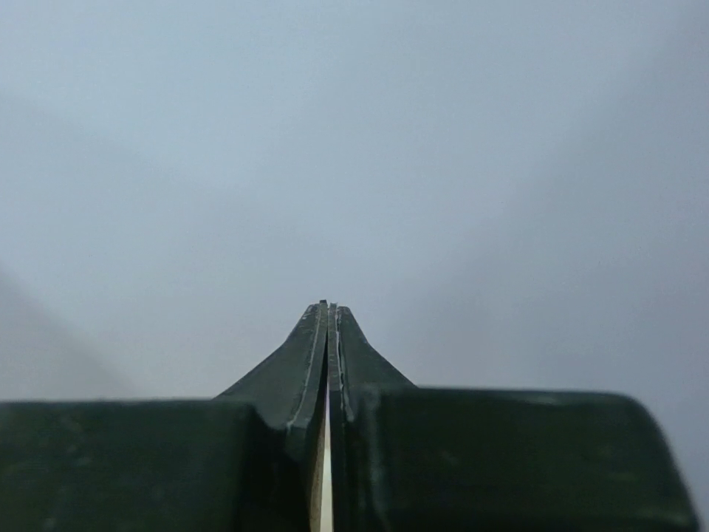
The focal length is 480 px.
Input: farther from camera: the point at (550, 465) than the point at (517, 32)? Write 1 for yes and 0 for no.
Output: 0
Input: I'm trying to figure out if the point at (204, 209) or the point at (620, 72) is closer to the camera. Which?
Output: the point at (620, 72)
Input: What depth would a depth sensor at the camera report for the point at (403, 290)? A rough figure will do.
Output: I'd estimate 38 centimeters.
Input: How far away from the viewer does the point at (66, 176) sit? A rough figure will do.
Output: Around 37 centimeters.
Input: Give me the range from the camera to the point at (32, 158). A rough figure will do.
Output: It's 37 centimeters away.
